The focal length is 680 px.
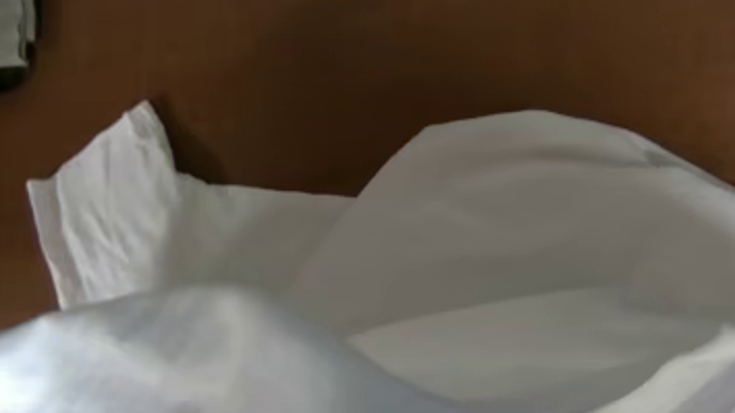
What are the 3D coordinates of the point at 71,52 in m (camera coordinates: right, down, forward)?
(-0.251, -0.130, 0.585)

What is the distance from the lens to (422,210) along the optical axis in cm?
38.9

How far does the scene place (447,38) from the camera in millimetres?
402

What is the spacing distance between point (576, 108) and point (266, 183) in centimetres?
21.2

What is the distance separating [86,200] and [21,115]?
0.127 metres

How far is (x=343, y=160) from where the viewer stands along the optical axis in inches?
17.09

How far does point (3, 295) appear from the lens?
0.612 meters

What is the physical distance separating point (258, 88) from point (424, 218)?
0.165 m

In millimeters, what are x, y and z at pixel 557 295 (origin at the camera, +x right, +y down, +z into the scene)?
(97, 46, 337)

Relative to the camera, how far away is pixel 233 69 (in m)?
0.488

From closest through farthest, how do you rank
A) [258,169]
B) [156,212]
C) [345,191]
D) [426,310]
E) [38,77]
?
[426,310] < [345,191] < [258,169] < [156,212] < [38,77]

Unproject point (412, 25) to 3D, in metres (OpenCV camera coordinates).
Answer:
(0.028, -0.110, 0.416)

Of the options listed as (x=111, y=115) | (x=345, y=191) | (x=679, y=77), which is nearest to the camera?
(x=679, y=77)

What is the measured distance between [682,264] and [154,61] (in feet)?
1.330

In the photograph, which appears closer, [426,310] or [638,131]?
[638,131]

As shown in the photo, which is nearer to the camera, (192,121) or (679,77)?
(679,77)

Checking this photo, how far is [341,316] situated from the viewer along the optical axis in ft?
1.308

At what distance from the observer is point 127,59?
54.7 cm

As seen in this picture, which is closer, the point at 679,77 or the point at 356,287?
the point at 679,77

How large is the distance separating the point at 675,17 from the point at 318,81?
0.714ft

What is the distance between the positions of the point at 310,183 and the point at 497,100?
5.33 inches

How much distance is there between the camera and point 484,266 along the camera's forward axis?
0.364 metres

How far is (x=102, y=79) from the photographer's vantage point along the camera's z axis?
56.0 cm
